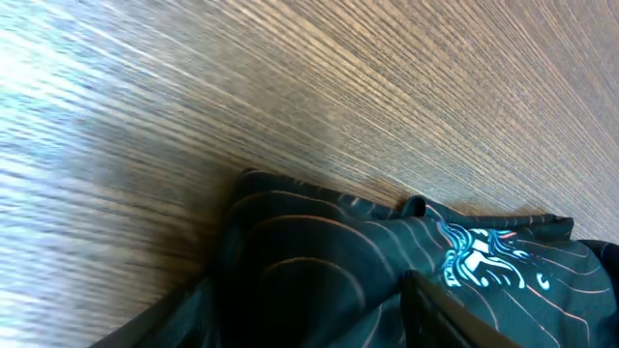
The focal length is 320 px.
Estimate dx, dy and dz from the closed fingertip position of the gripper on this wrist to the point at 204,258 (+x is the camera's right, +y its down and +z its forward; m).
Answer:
(-0.033, -0.007, 0.005)

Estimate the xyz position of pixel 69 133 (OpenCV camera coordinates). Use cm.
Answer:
(-6.2, -1.1, 8.0)

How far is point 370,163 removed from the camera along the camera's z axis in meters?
0.13

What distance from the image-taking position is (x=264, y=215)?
93 mm

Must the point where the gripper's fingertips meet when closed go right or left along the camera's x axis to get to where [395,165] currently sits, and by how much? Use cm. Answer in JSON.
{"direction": "right", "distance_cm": 3.7}

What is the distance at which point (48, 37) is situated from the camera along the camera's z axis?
7.6 cm

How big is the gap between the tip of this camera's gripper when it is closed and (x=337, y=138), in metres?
0.05

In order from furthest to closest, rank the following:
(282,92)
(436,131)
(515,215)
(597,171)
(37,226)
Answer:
(597,171)
(515,215)
(436,131)
(282,92)
(37,226)

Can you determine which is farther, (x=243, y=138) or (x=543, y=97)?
(x=543, y=97)

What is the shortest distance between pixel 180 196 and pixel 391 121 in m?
0.09

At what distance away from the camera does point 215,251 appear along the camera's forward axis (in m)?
0.10

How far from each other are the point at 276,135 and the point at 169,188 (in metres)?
0.04

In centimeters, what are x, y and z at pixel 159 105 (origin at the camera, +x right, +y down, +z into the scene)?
(-4.3, -2.0, 8.9)

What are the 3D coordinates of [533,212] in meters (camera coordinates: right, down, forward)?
(0.139, 0.023, 0.195)

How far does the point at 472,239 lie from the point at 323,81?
0.11 metres

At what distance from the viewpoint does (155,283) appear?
0.306ft

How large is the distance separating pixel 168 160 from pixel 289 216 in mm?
39

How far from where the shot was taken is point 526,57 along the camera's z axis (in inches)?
6.87

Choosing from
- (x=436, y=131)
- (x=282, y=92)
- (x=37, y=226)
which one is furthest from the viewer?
(x=436, y=131)

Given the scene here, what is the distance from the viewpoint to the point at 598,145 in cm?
23.0

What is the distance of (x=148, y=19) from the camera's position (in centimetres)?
8.6

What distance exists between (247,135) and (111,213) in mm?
44

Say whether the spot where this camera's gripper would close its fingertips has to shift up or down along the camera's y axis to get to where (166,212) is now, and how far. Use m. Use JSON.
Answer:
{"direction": "up", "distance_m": 0.023}

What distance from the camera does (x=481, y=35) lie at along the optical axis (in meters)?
0.15

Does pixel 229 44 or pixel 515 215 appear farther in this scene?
pixel 515 215

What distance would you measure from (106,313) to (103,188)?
36 mm

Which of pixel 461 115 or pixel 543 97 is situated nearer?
pixel 461 115
